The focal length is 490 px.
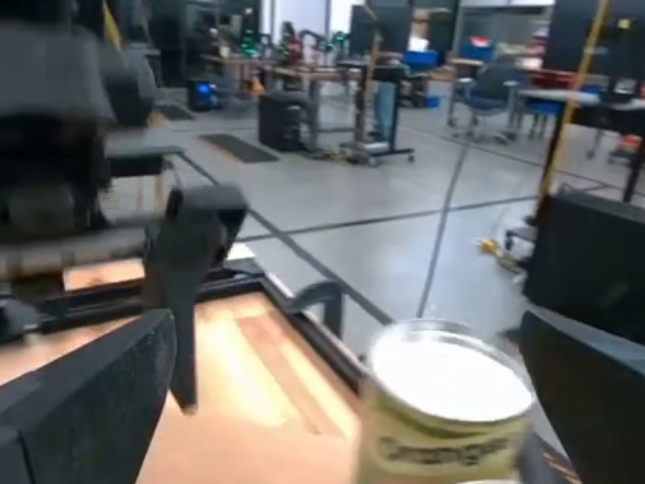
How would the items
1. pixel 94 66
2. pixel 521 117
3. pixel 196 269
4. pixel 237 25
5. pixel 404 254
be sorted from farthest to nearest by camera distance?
pixel 521 117 > pixel 237 25 > pixel 404 254 > pixel 196 269 > pixel 94 66

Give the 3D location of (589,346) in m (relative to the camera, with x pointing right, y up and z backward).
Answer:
(0.047, -0.018, -0.087)

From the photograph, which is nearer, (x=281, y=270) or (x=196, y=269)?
(x=196, y=269)

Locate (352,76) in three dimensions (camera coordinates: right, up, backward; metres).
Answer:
(0.299, 1.645, -4.897)

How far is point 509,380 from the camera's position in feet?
0.666

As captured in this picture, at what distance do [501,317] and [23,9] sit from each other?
2467mm

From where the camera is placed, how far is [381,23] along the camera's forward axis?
4599 millimetres

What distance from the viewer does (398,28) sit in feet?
15.307

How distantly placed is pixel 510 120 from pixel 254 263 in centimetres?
582.5

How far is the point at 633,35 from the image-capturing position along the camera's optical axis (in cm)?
228.3

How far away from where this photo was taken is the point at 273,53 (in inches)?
209.82

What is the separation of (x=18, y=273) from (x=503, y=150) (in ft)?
19.278

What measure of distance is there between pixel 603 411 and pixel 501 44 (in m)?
5.617

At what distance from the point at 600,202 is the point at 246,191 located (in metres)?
2.493

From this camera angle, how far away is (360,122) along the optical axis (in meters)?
4.963

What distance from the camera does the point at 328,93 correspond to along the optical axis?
17.481 ft

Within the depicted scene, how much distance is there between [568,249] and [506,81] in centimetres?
334.4

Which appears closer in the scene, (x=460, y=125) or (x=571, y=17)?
(x=571, y=17)

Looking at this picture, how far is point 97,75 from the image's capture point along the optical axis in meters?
0.182

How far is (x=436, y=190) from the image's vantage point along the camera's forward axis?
167.87 inches

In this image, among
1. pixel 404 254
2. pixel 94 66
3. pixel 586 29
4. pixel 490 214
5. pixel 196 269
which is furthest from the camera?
pixel 490 214

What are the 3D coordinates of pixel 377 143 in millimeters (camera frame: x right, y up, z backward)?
(560, 1018, -5101)

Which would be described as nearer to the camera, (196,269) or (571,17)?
(196,269)
